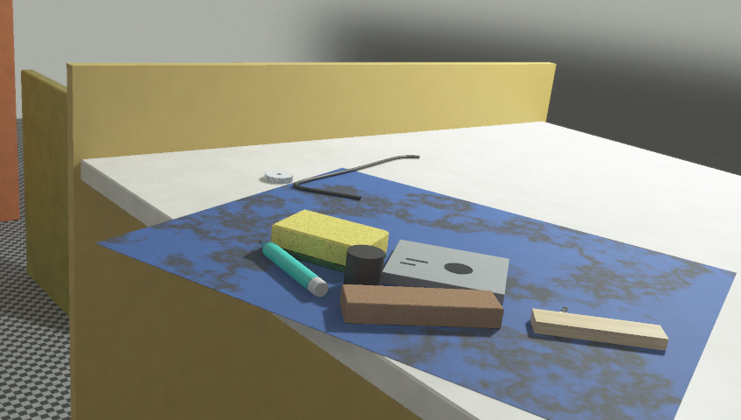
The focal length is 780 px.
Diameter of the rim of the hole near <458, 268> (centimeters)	2.9
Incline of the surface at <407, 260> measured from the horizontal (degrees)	2
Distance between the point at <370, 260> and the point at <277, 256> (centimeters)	10.1
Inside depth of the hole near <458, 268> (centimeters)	1.0
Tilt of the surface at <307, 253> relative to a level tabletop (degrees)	87
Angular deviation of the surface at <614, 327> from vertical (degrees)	89
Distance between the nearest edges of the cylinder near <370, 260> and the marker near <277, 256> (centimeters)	2.3
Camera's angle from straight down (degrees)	72
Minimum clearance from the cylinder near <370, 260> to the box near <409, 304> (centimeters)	2.0
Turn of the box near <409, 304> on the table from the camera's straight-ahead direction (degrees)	80
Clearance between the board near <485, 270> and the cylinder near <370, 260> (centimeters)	0.7
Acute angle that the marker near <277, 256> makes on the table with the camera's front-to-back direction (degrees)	36
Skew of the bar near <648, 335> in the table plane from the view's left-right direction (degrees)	5
